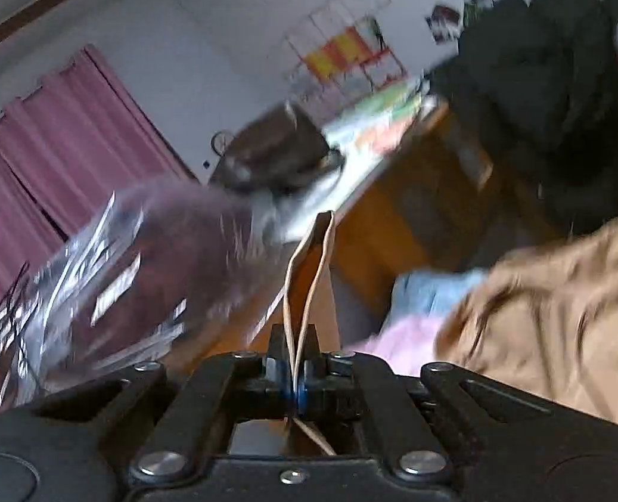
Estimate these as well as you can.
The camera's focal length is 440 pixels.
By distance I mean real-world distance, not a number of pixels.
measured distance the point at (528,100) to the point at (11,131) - 3035 mm
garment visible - yep
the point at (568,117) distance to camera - 598 mm
